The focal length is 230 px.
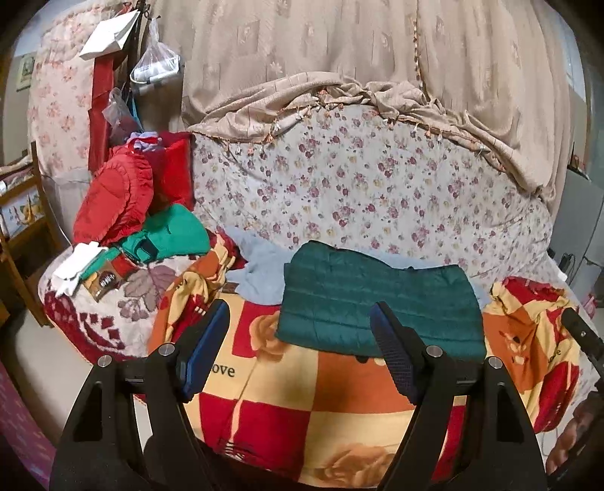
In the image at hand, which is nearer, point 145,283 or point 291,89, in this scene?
point 145,283

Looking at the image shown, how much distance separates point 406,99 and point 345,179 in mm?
383

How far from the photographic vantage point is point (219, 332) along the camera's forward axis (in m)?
0.094

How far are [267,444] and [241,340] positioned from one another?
211mm

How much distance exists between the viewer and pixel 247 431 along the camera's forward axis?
275mm

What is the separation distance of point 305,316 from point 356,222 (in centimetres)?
37.8

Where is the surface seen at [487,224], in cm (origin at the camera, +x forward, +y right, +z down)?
(64.2, 68.5, -8.5)

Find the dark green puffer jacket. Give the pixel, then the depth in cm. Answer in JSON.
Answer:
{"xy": [358, 292], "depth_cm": 43.8}

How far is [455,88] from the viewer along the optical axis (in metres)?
0.660

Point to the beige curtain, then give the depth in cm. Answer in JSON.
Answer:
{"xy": [340, 49], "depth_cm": 70.7}

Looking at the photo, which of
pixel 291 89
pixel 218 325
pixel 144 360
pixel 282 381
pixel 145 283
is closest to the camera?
pixel 144 360

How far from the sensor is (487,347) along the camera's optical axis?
402 millimetres

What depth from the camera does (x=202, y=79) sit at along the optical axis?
29.41 inches

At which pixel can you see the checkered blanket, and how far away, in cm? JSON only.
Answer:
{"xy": [302, 385], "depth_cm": 34.6}

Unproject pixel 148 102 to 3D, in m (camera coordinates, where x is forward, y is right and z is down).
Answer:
(0.810, -0.747, -0.718)

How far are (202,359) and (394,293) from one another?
0.431 m

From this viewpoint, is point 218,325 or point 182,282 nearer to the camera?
point 218,325

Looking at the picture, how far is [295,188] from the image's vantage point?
0.723 metres

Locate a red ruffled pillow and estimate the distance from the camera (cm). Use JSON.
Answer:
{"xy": [117, 200], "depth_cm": 44.9}

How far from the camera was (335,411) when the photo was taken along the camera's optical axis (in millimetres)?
310

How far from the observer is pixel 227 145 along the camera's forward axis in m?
0.720

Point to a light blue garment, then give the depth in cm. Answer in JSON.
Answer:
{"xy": [261, 276], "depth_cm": 59.9}

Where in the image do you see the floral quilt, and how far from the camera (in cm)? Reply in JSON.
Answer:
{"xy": [370, 181], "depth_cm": 66.8}
